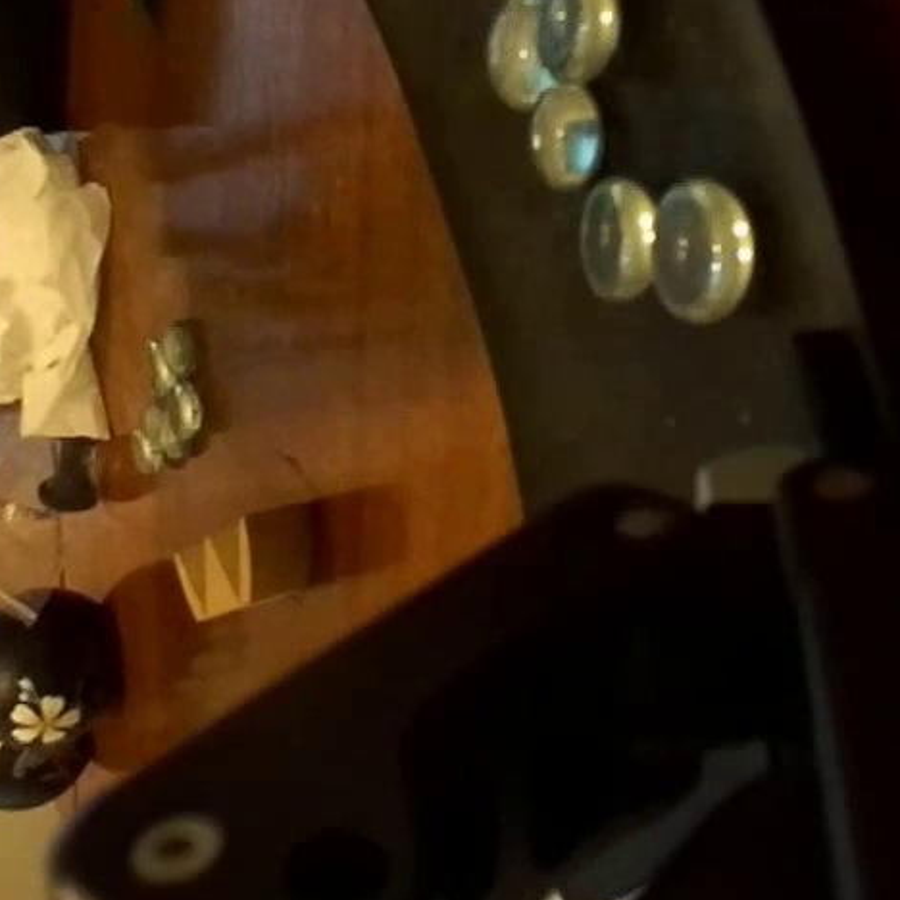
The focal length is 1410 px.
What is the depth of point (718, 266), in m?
0.174
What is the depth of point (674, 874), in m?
0.086
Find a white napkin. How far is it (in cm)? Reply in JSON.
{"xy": [37, 275], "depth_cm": 56.9}
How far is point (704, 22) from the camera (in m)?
0.180
